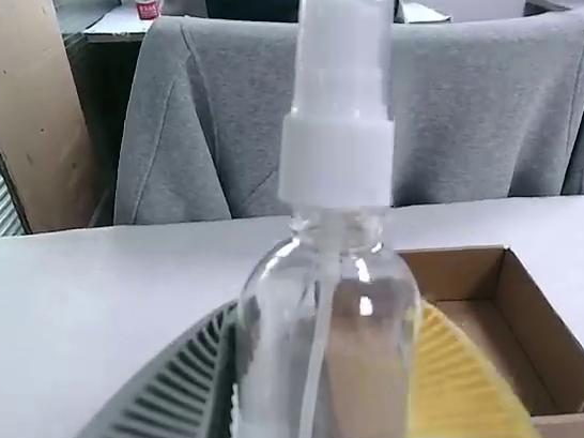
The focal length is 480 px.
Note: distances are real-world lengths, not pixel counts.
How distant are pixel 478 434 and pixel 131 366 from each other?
0.35 m

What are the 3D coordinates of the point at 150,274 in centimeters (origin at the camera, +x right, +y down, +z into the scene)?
(-13.7, 5.4, 47.4)

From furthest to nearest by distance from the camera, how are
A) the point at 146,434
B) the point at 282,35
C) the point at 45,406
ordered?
the point at 282,35 → the point at 45,406 → the point at 146,434

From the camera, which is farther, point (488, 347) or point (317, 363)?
point (488, 347)

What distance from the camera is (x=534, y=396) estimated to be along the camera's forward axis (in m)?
0.36

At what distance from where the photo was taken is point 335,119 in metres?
0.09

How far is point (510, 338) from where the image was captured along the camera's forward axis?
1.337 feet

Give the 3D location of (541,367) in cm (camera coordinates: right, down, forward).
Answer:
(19.4, 11.6, 37.3)

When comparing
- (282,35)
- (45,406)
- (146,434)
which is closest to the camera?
(146,434)

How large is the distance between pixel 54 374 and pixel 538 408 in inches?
14.43

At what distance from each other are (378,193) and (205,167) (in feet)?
1.63

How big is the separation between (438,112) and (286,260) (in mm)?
505

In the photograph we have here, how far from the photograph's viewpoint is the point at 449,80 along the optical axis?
538mm

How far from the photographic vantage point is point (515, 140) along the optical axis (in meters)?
0.59

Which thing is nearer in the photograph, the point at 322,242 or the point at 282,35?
the point at 322,242

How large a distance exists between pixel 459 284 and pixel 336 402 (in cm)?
36.2

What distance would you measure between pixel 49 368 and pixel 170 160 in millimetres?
262

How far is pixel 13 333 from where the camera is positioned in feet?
1.41

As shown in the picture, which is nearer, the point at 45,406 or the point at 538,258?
the point at 45,406

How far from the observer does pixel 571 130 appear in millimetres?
595

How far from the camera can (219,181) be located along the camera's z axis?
0.60 metres

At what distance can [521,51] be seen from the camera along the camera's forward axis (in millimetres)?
526

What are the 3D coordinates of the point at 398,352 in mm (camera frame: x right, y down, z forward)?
(22, 28, 101)
